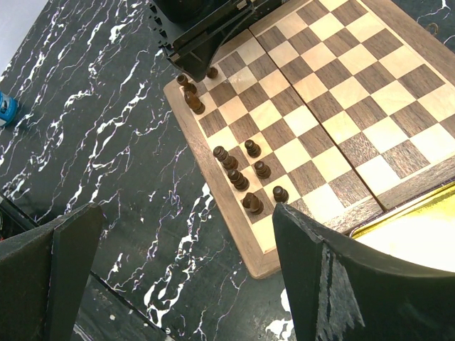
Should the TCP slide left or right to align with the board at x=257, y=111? Right.
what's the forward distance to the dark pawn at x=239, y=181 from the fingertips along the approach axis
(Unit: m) 0.120 m.
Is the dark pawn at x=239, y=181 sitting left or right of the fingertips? Right.
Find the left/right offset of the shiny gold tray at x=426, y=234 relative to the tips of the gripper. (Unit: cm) Right by 21.8 cm.
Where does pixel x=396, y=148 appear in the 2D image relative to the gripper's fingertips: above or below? Above.
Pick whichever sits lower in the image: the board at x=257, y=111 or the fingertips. The fingertips.
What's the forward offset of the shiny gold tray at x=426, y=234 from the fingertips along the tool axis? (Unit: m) 0.054 m.
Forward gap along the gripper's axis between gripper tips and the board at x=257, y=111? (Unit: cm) 21.2 cm.
